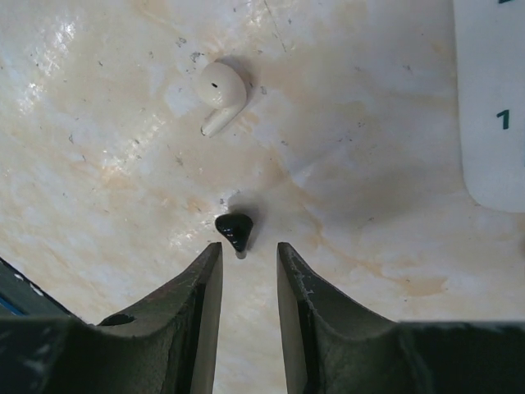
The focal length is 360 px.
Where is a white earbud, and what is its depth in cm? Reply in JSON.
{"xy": [221, 92], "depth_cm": 12.2}
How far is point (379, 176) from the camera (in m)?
0.136
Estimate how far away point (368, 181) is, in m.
0.139
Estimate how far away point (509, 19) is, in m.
0.094
